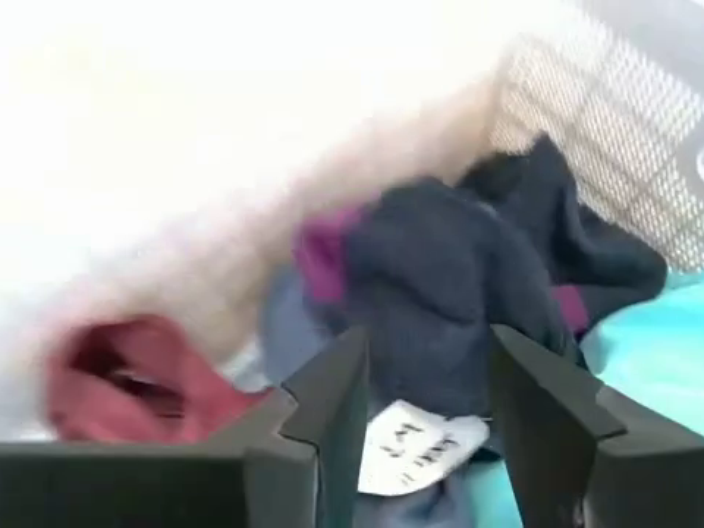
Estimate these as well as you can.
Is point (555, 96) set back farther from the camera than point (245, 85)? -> No
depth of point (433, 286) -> 6.1 in
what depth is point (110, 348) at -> 7.5 in
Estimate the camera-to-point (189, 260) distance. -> 7.6 in
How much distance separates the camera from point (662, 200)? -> 7.7 in
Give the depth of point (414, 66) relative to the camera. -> 7.5 in
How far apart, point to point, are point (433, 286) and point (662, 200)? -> 4.7 in
